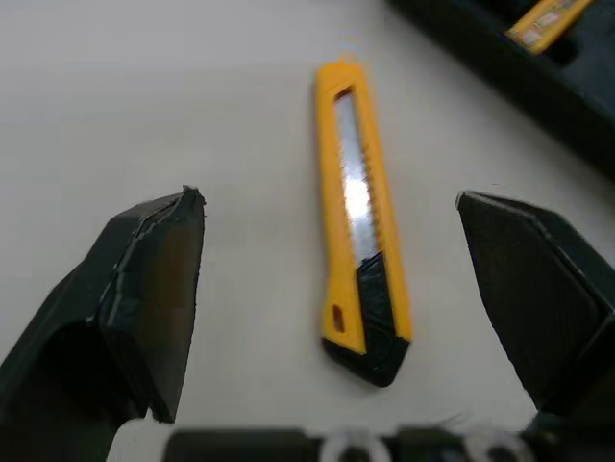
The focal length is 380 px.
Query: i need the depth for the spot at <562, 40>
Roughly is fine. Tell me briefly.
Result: From the lens, the spot at <562, 40> is about 7 in away.
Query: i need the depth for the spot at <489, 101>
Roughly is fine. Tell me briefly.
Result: From the lens, the spot at <489, 101> is about 7 in away.
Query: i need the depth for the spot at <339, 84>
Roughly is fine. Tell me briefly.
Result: From the lens, the spot at <339, 84> is about 7 in away.
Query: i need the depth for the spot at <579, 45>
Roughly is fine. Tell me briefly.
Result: From the lens, the spot at <579, 45> is about 7 in away.
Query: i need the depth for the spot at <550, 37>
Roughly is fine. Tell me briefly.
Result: From the lens, the spot at <550, 37> is about 6 in away.
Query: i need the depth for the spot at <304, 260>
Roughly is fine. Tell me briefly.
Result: From the lens, the spot at <304, 260> is about 6 in away.
